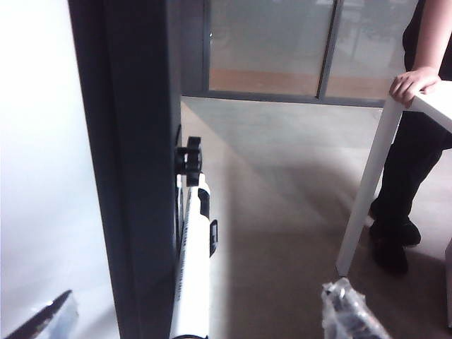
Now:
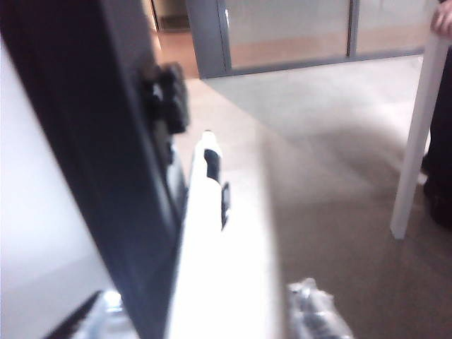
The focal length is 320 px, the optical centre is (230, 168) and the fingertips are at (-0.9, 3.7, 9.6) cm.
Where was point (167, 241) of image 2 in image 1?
[171, 260]
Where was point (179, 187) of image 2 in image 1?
[181, 221]
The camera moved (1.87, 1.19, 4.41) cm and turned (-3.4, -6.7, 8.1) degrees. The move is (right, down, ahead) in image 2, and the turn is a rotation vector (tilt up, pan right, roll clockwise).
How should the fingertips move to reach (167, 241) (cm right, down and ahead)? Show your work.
Same point in image 1: (171, 260)
Lens distortion: small
Without the rotation = (171, 260) rotated by (3.4, 6.7, -8.1) degrees = (221, 243)
Parallax in x = 221 - 167 = 54 px
Pixels from centre = 221 - 230 = -9 px
Depth = (focal length * move right - pixels from centre * move ahead) / parallax = (320 * 1.87 - (-9) * 4.41) / 54 = (598.4 - (-39.69)) / 54 = 638.09 / 54 = 11.8 cm
Right of the camera = (x - centre x) * depth / focal length = (167 - 230) * 11.8 / 320 = -2.3 cm
Down from the camera = (y - centre y) * depth / focal length = (241 - 168) * 11.8 / 320 = 2.7 cm
Offset = (right, down, depth) - fingertips = (-2.3, 2.7, 11.8) - (-0.9, 3.7, 9.6) = (-1.4, -1.0, 2.2) cm
If I closed now, would that point be between the fingertips? no
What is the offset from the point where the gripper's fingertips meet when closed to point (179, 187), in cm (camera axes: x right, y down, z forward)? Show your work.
Same point in image 1: (181, 221)
Lens distortion: small
Without the rotation = (181, 221) rotated by (3.4, 6.7, -8.1) degrees = (225, 205)
Parallax in x = 225 - 179 = 46 px
Pixels from centre = 225 - 230 = -5 px
Depth = (focal length * move right - pixels from centre * move ahead) / parallax = (320 * 1.87 - (-5) * 4.41) / 46 = (598.4 - (-22.05)) / 46 = 620.45 / 46 = 13.5 cm
Right of the camera = (x - centre x) * depth / focal length = (179 - 230) * 13.5 / 320 = -2.2 cm
Down from the camera = (y - centre y) * depth / focal length = (187 - 168) * 13.5 / 320 = 0.8 cm
Offset = (right, down, depth) - fingertips = (-2.2, 0.8, 13.5) - (-0.9, 3.7, 9.6) = (-1.3, -2.9, 3.9) cm
If I closed now, would that point be between the fingertips? no
